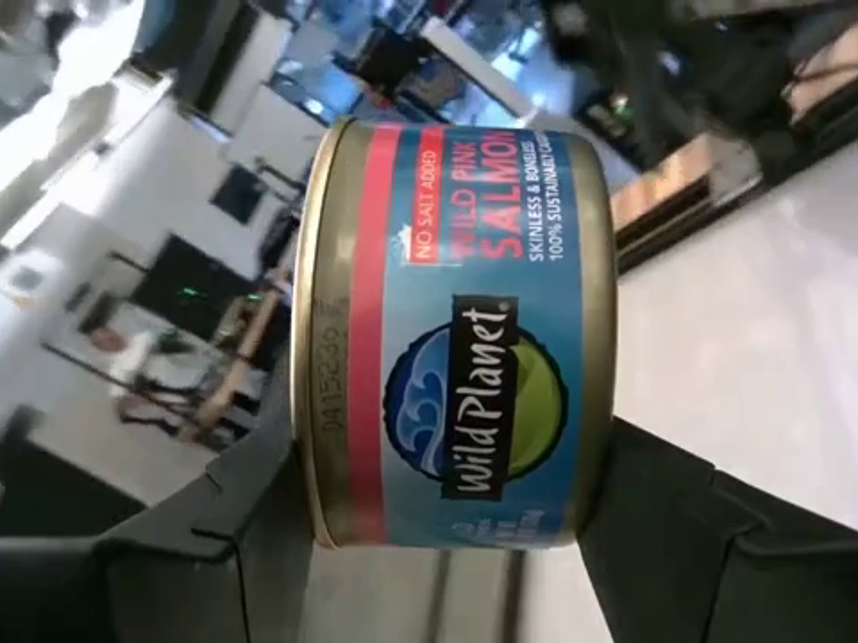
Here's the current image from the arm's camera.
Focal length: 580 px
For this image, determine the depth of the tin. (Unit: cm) 8.0
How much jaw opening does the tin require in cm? 4.5
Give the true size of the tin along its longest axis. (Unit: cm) 6.7
